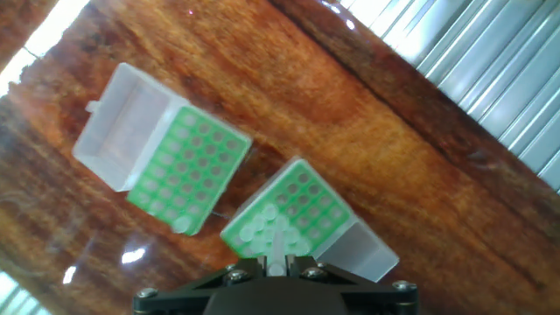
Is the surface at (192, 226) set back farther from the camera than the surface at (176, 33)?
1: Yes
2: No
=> 2
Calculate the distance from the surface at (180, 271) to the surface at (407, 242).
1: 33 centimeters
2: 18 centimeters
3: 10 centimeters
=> 1
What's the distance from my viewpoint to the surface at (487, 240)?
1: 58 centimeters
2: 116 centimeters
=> 1
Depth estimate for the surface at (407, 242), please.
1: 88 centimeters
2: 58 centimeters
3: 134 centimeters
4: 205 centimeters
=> 2
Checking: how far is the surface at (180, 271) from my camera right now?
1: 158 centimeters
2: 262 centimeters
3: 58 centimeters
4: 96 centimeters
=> 3
